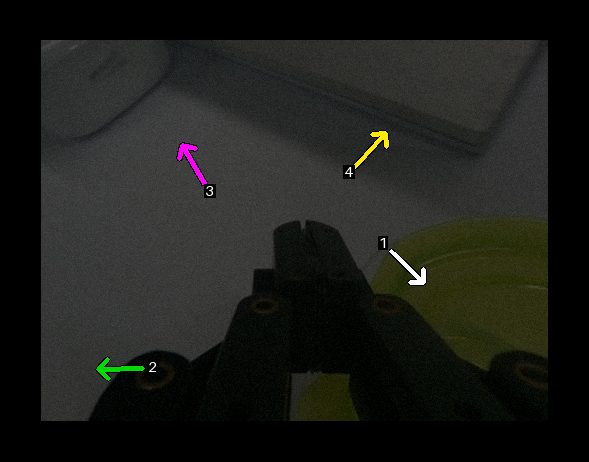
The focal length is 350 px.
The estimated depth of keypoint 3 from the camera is 22 centimeters.
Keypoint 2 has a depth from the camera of 16 centimeters.
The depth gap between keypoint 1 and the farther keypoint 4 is 5 centimeters.
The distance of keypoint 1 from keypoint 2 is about 15 centimeters.
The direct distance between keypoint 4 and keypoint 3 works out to 13 centimeters.
